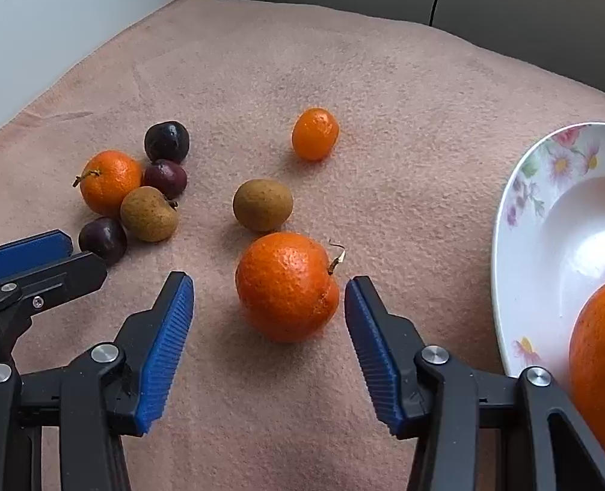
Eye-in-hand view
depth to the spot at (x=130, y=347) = 3 in.
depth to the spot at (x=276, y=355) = 6 in.
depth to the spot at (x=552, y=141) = 6 in.
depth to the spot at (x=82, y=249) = 6 in.
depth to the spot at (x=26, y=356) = 6 in.
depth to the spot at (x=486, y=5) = 12 in.
